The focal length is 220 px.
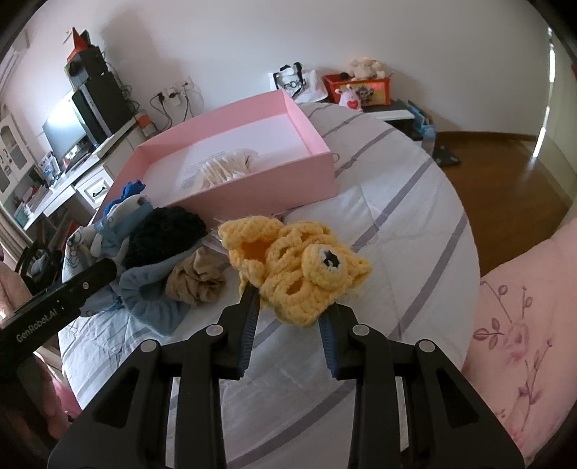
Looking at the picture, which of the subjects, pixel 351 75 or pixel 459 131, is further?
pixel 459 131

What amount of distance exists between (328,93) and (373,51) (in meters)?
0.430

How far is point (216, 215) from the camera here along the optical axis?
186 mm

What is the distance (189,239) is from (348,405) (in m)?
0.159

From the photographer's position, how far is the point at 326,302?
0.095 metres

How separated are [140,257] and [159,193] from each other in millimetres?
167

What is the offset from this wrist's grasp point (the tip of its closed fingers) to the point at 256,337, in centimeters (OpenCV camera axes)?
(-2.1, 3.0, 0.0)

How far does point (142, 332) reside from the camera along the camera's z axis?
14.5cm

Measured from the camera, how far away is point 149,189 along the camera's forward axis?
0.292m

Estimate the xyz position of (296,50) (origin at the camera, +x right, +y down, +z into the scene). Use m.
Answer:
(0.054, -0.993, 0.913)

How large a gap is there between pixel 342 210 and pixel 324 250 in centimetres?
8.8

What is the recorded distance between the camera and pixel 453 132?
4.253 ft

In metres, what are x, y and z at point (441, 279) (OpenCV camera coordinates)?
(0.105, 0.032, 0.123)

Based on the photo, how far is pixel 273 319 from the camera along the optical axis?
0.135 metres

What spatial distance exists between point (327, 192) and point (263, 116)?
237 millimetres

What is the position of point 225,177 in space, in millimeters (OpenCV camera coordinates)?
(-60, -55, 210)

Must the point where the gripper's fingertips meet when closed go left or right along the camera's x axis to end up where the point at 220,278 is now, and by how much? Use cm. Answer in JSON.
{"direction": "left", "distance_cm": 5.0}

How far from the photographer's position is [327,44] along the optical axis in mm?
887

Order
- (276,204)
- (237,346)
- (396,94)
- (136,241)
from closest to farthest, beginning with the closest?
(237,346), (136,241), (276,204), (396,94)

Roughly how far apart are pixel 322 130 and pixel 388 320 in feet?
0.803

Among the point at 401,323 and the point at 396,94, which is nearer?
the point at 401,323

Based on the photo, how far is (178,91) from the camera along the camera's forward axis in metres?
1.006

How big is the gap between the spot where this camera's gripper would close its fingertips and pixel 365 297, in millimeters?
49

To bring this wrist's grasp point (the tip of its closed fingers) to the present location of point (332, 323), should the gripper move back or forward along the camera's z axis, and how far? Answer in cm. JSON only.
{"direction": "back", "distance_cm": 4.6}

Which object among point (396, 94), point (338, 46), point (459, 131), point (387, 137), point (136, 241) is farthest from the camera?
point (459, 131)

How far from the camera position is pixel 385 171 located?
19.9cm

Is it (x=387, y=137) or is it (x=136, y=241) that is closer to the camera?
(x=136, y=241)
